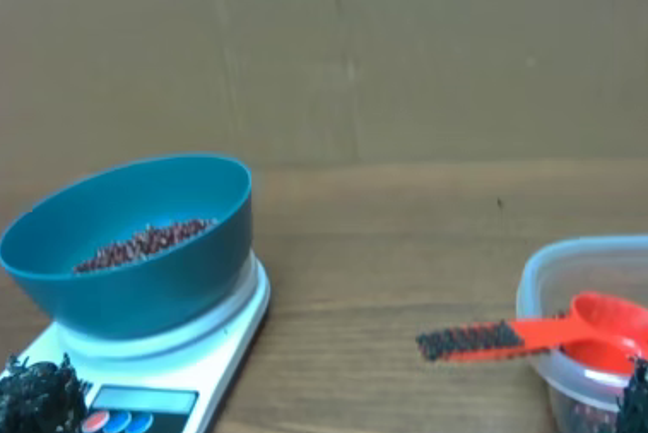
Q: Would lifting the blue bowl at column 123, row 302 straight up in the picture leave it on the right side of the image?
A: no
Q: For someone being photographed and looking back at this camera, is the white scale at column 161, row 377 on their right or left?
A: right
